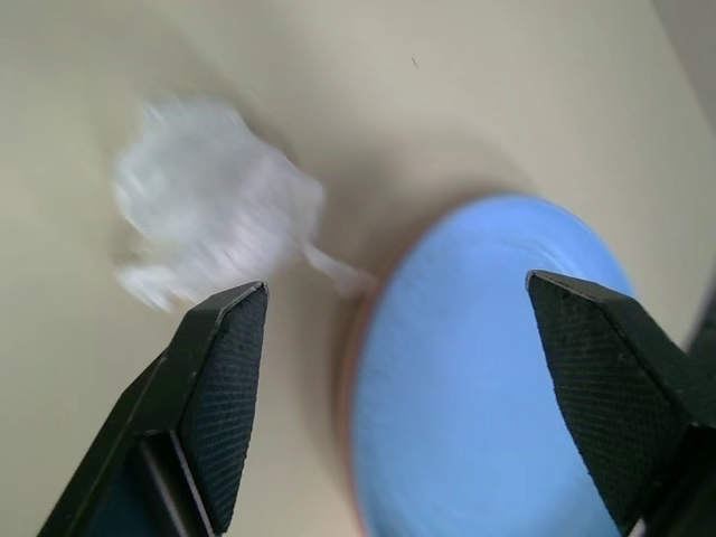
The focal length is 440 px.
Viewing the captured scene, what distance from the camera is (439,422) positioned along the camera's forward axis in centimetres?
19.8

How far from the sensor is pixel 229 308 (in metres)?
0.080

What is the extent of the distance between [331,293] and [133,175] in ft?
0.276

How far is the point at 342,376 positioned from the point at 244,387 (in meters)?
0.095

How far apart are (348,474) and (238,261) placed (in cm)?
9.5

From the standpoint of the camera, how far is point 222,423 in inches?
2.77

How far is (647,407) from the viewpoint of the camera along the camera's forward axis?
6.3 cm

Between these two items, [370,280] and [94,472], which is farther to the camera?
[370,280]

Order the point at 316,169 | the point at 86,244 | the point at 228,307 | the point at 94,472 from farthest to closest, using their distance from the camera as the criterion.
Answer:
the point at 316,169
the point at 86,244
the point at 228,307
the point at 94,472

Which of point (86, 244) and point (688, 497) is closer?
point (688, 497)

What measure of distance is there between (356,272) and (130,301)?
3.31 inches

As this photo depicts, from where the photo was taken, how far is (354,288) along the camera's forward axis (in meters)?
0.183

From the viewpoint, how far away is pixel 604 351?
0.239ft

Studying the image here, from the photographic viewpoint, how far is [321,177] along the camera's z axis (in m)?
0.192

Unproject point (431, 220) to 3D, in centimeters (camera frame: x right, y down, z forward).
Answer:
(4.0, -2.3, 22.4)

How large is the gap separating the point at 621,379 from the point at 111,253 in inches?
5.79

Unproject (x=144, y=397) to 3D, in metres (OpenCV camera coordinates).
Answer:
(-0.030, 0.019, 0.063)

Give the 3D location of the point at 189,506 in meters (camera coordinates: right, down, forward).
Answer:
(-0.023, 0.034, 0.062)

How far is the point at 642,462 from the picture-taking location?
0.210ft

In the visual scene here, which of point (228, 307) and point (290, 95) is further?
point (290, 95)

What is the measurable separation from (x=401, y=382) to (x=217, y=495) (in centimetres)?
12.6

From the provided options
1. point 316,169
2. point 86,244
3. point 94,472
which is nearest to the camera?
point 94,472

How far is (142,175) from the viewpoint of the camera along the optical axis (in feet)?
0.504
